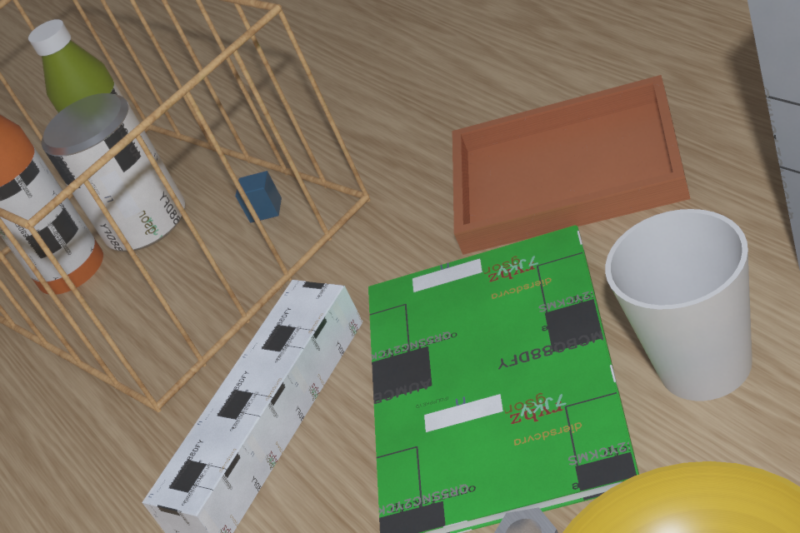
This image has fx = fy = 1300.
Operator: Which of these is closer to the viewer: point (164,506) or point (148,415)?
Robot: point (164,506)
Operator: How far into the scene is the tray near (566,166), counting from the camera? [cm] Just the number.
Robot: 93.6
Operator: Estimate how far from the lens the cup near (682,271) is. [cm] Just the number.
Robot: 75.5
